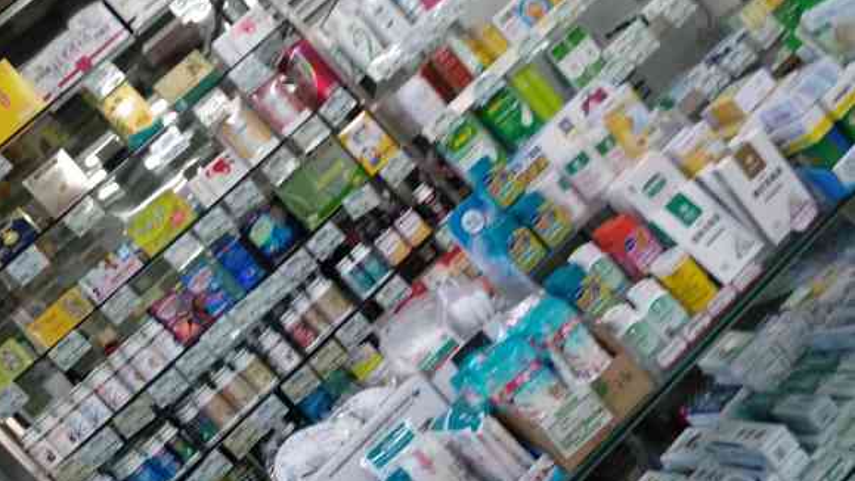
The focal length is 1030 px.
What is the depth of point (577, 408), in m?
1.315
